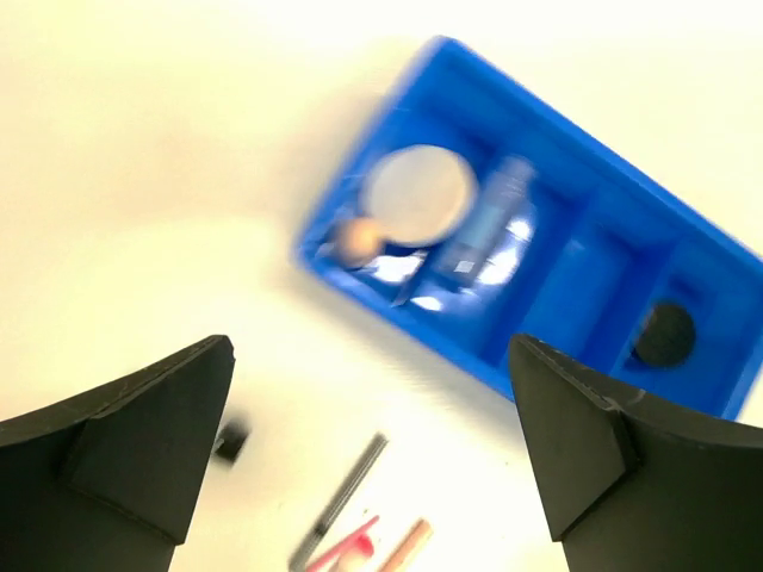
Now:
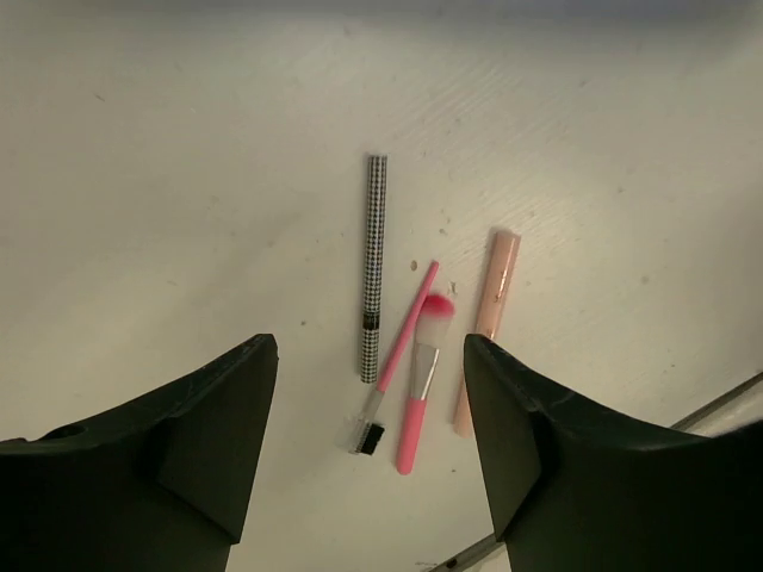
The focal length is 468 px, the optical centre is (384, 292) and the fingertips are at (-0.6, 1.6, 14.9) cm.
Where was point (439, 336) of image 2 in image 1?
[353, 567]
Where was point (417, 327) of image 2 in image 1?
[344, 553]
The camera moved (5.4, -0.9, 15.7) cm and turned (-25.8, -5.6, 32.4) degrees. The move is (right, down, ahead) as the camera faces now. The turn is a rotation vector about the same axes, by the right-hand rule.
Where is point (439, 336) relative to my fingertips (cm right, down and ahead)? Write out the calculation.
In image 1: (353, 567)
Lens distortion: small
With the camera's turn undone = (353, 567) rotated by (25.8, 5.6, -32.4) degrees = (478, 307)
Parallax in x = 478 - 439 = 39 px
Pixels from centre = 478 - 384 = 94 px
Depth = (focal length * move right - pixels from centre * move ahead) / parallax = (468 * 5.4 - 94 * 15.7) / 39 = (2527.2 - 1475.8) / 39 = 1051.4 / 39 = 27.0 cm
Right of the camera = (x - centre x) * depth / focal length = (439 - 384) * 27.0 / 468 = 3.2 cm
Down from the camera = (y - centre y) * depth / focal length = (336 - 292) * 27.0 / 468 = 2.5 cm
Offset = (right, down, depth) - fingertips = (3.2, 2.5, 27.0) - (-0.6, 1.6, 14.9) = (3.8, 0.9, 12.1) cm
Between the fingers? no
